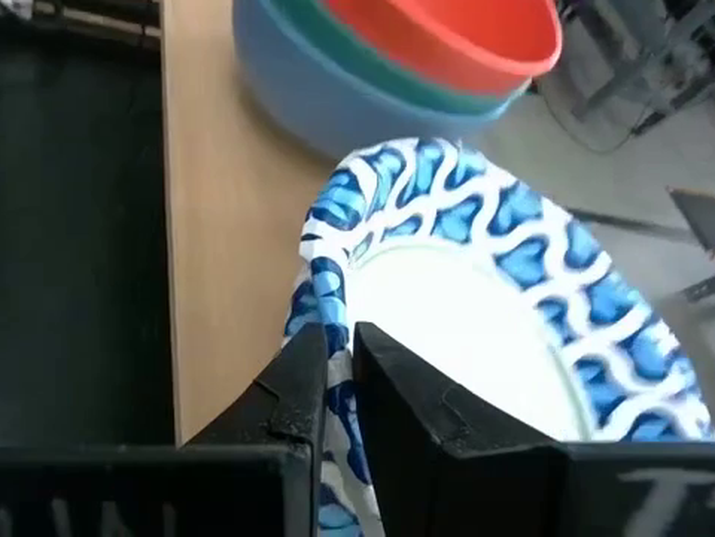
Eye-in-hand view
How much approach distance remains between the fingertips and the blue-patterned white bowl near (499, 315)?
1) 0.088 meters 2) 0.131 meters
1
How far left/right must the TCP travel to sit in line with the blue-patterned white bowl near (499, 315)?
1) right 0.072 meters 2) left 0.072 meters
1
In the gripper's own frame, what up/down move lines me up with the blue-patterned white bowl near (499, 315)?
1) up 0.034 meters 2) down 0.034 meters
2
